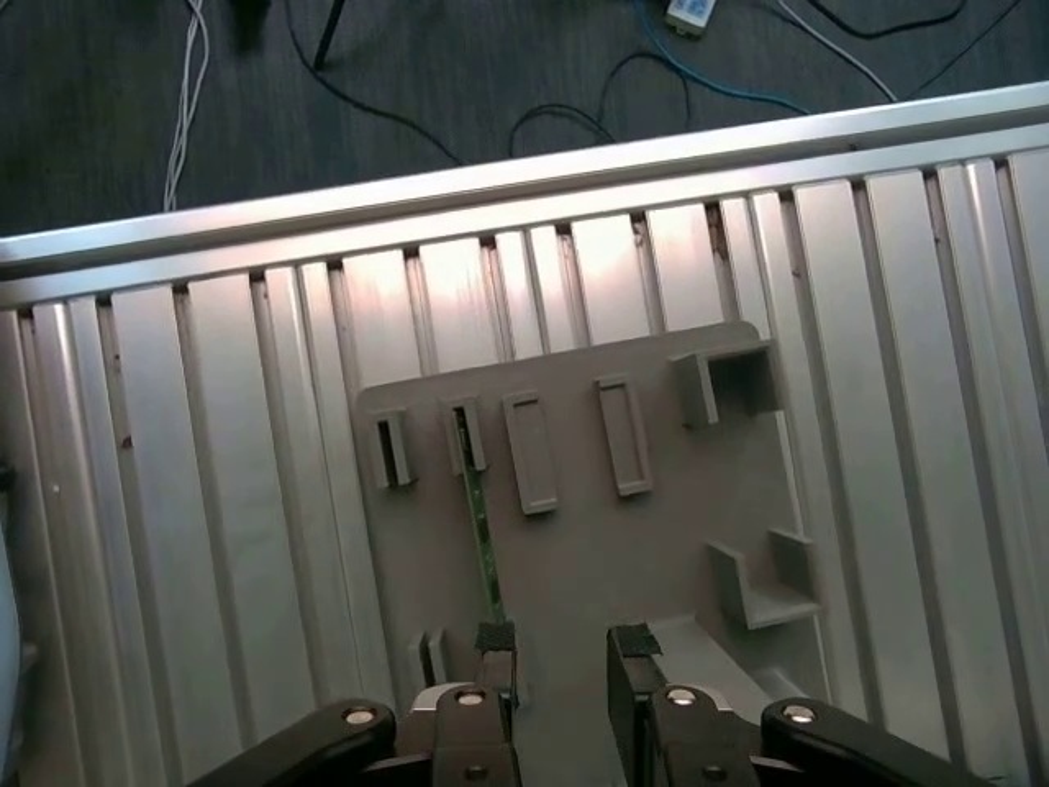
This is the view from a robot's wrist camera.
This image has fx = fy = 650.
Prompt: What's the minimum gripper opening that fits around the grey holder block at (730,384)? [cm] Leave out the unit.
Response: 4.5

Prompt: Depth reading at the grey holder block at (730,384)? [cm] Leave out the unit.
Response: 32.7

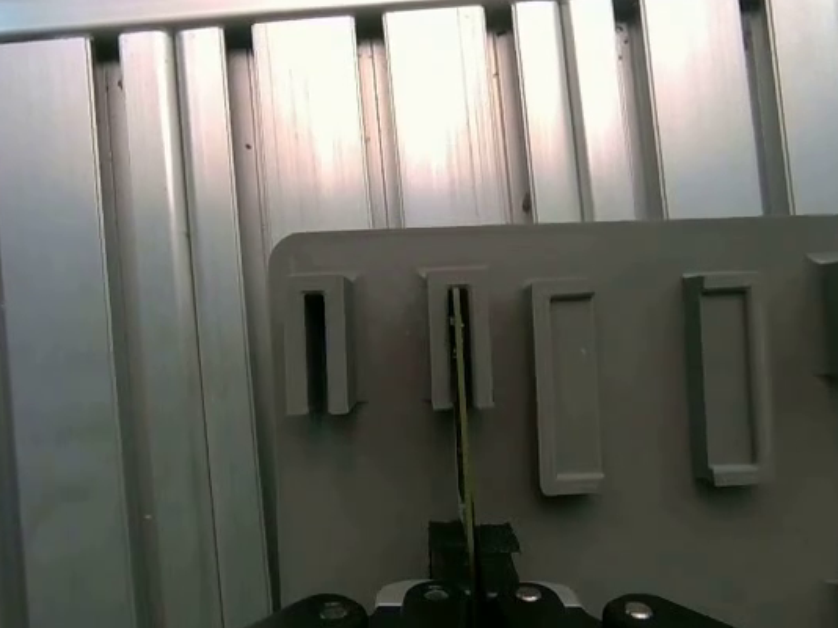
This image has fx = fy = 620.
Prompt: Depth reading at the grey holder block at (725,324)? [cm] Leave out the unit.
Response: 17.2

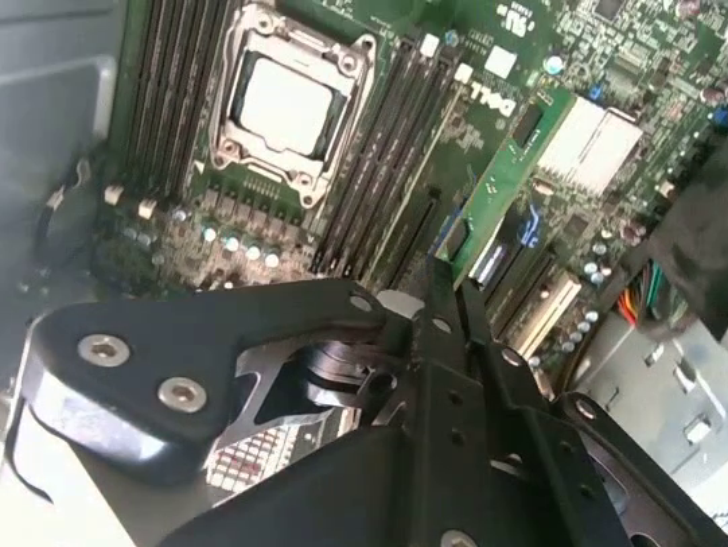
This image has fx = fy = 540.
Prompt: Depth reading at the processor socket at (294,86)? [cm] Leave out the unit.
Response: 28.2

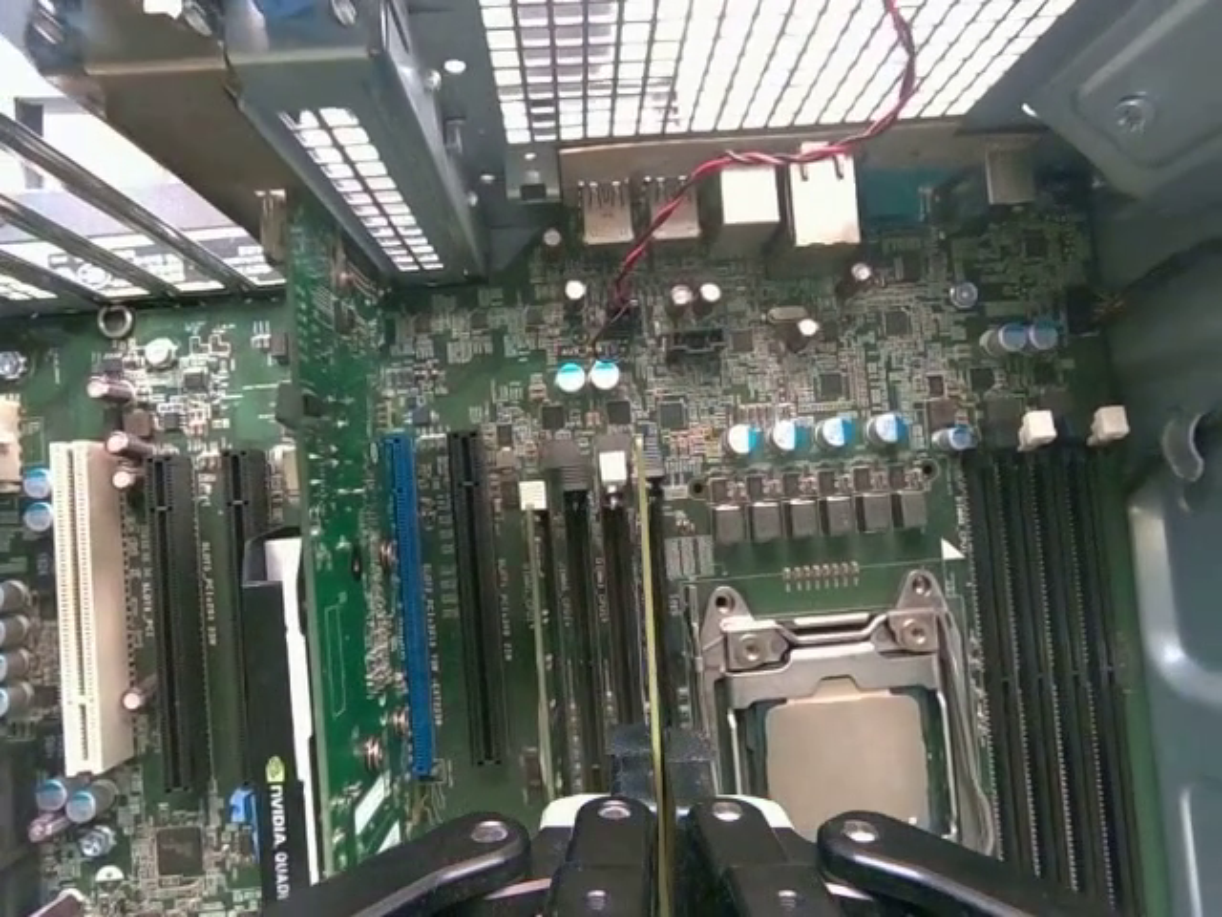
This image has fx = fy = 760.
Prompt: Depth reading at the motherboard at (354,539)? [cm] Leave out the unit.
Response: 16.3

